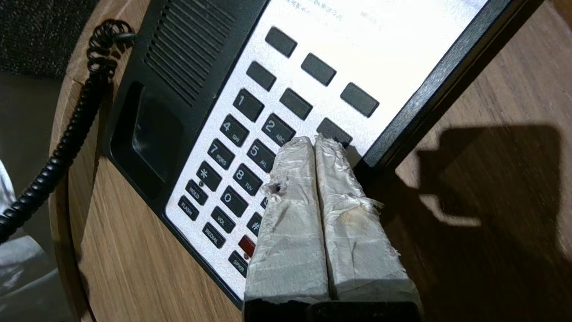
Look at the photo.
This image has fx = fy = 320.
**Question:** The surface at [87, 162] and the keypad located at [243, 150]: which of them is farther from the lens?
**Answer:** the surface at [87, 162]

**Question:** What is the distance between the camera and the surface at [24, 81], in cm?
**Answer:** approx. 39.6 centimetres

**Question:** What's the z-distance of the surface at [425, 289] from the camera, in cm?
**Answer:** approx. 16.6 centimetres

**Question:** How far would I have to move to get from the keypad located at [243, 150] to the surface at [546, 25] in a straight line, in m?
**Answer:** approx. 0.139 metres

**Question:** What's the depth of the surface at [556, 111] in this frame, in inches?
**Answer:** approx. 5.3 inches

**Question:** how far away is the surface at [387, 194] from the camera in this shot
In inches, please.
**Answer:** approx. 6.7 inches

